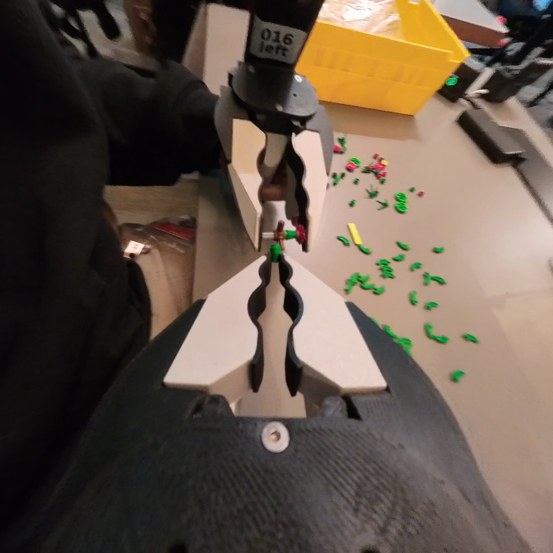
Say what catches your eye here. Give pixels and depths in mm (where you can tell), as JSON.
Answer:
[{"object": "stud", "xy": [274, 251]}, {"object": "loose leaves", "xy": [386, 269], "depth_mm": 292}, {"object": "brown joint", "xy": [280, 235], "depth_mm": 167}]

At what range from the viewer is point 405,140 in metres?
0.42

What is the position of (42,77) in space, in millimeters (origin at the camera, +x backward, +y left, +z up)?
(-139, 140, 119)

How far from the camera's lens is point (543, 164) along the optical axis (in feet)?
1.58

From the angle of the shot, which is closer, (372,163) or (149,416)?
(149,416)

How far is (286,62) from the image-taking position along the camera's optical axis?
0.19 metres

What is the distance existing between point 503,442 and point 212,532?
12.96 inches

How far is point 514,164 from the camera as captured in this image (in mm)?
454

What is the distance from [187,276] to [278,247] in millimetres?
163

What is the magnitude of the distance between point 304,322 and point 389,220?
30.6 cm

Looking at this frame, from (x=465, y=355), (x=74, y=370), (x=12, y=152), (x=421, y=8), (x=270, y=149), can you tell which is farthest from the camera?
(x=421, y=8)

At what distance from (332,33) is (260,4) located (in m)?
0.27

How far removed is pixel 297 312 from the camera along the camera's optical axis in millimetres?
101

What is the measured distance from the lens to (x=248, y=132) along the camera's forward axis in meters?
0.18

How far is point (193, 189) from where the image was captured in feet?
2.64

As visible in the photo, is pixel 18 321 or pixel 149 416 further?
pixel 18 321

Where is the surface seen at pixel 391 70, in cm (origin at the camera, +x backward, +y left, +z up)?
(-38.0, -18.9, 33.7)

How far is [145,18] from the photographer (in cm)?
131.9
